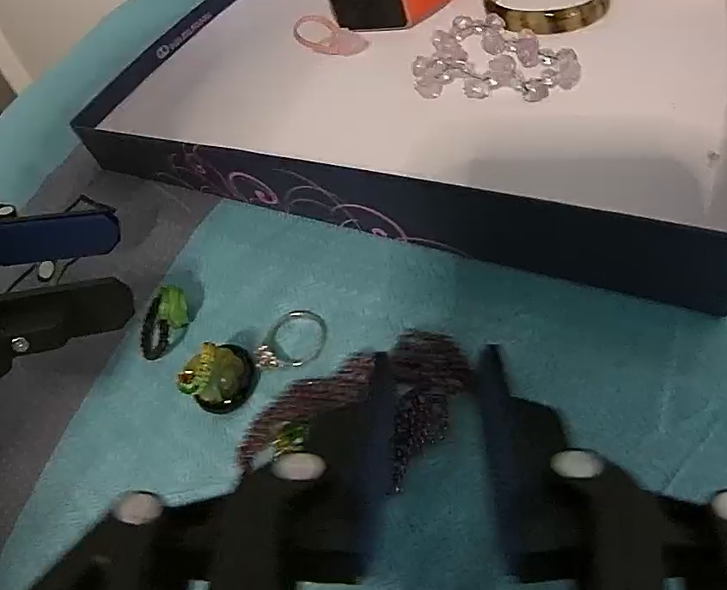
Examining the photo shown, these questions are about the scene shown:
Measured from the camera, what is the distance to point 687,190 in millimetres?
133

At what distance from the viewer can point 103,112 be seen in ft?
0.825

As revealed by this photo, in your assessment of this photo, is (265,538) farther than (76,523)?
No

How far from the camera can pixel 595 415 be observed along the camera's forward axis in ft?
0.369

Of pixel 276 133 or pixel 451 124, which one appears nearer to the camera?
pixel 451 124

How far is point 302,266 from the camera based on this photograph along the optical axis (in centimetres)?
17.1

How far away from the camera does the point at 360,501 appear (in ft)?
0.256

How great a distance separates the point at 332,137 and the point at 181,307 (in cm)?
8.8

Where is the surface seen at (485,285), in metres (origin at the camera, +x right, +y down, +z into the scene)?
(0.034, -0.002, 0.142)

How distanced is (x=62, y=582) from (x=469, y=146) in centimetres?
16.8

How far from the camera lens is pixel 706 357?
0.108 metres

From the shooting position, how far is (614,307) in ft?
0.409

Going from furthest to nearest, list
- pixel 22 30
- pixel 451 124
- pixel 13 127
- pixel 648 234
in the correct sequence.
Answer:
pixel 22 30 > pixel 13 127 > pixel 451 124 > pixel 648 234

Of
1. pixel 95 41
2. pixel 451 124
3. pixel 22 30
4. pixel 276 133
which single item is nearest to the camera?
pixel 451 124

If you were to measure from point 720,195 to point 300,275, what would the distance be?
133 millimetres

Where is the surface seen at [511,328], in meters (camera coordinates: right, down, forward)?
(0.038, 0.009, 0.133)

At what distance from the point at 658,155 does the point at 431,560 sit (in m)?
0.135

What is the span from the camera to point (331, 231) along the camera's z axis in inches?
6.88

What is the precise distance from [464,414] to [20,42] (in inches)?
55.11

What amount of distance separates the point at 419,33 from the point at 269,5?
0.416 ft

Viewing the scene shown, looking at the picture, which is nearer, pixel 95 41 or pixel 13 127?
pixel 13 127

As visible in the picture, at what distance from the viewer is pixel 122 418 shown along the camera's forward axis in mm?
162

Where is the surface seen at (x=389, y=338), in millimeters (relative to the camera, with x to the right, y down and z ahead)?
(7, 12, 144)
